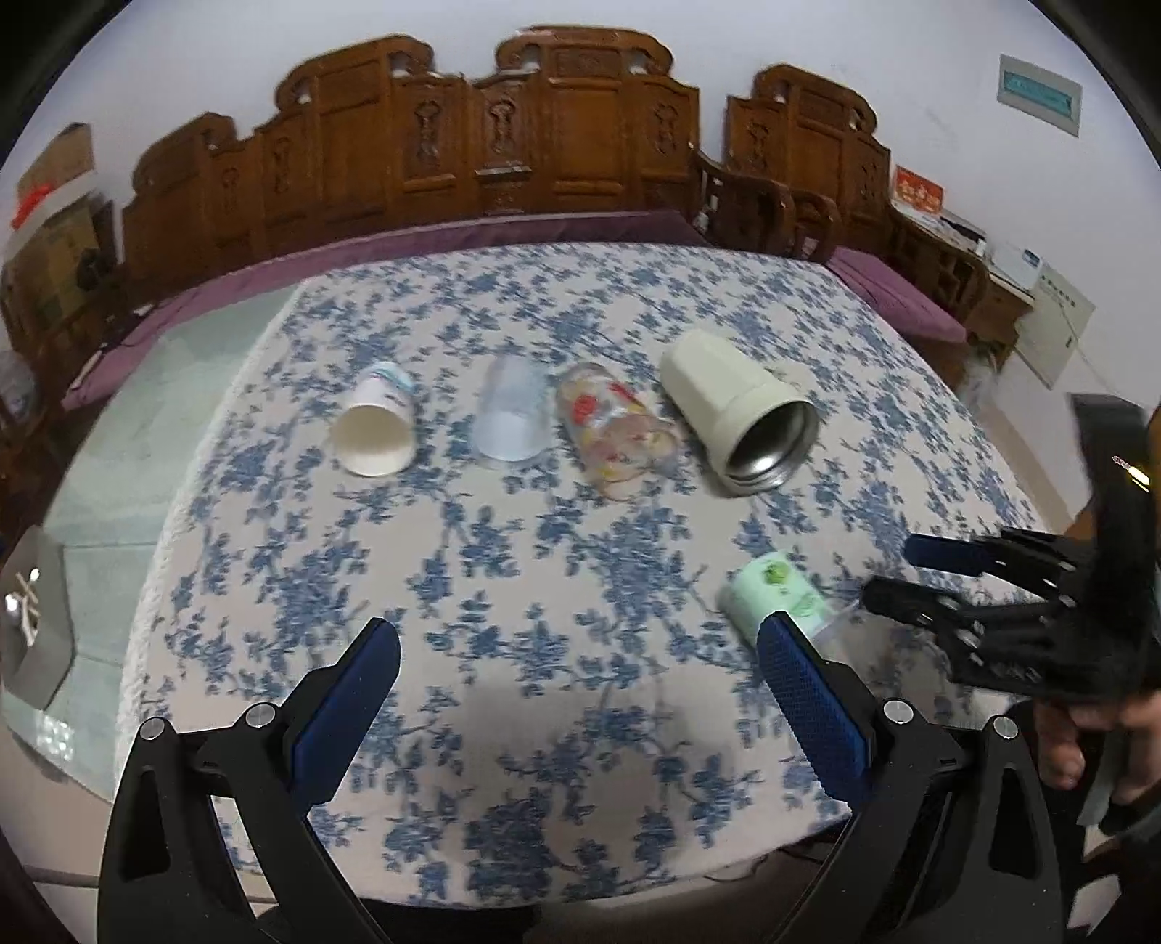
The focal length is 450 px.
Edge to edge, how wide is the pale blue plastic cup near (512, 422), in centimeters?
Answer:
roughly 5.8 cm
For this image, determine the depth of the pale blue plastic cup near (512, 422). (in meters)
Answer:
Around 0.321 m.
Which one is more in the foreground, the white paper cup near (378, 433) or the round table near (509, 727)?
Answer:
The round table, I think.
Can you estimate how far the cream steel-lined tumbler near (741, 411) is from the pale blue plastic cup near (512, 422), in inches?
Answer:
It's about 6.4 in.
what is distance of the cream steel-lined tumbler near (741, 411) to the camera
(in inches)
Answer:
11.3 in or so.
